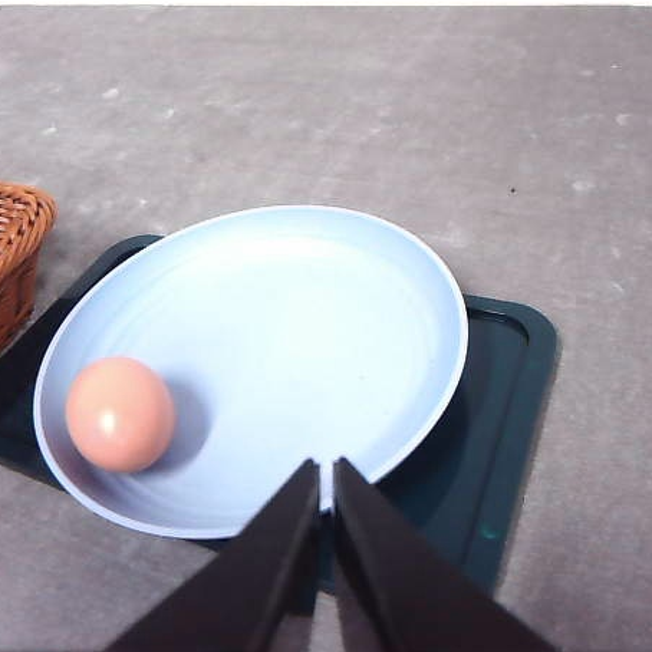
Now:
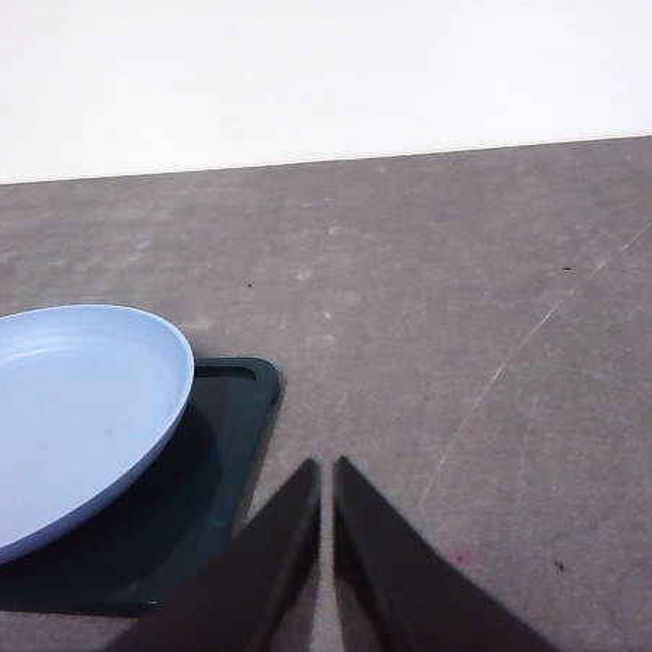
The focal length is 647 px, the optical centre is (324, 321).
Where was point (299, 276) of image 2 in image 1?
[577, 185]
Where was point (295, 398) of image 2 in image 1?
[573, 370]
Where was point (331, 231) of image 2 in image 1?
[619, 121]
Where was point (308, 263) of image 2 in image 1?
[588, 167]
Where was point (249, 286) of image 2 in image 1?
[513, 192]
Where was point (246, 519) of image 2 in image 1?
[516, 533]
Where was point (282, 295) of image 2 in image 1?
[555, 211]
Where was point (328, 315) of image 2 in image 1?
[616, 252]
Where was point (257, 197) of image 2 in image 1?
[521, 54]
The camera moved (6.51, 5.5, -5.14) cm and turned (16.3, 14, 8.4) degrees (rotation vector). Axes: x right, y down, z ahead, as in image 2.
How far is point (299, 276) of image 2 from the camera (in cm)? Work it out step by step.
Same point in image 1: (577, 185)
Lens distortion: small
With the camera's turn undone = (577, 185) rotated by (-16.3, -14, -8.4) degrees = (396, 352)
Disparity in x = 396 - 299 = 97 px
Pixels from centre = 396 - 324 = 72 px
Depth = (focal length * move right - pixels from centre * move ahead) / disparity = (647 * 6.51 - 72 * (-5.14)) / 97 = (4211.97 - (-370.08)) / 97 = 4582.05 / 97 = 47.2 cm
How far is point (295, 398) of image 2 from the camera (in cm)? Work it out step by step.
Same point in image 1: (573, 370)
Lens distortion: small
With the camera's turn undone = (573, 370) rotated by (-16.3, -14, -8.4) degrees = (430, 529)
Disparity in x = 430 - 295 = 135 px
Pixels from centre = 430 - 324 = 106 px
Depth = (focal length * move right - pixels from centre * move ahead) / disparity = (647 * 6.51 - 106 * (-5.14)) / 135 = (4211.97 - (-544.84)) / 135 = 4756.81 / 135 = 35.2 cm
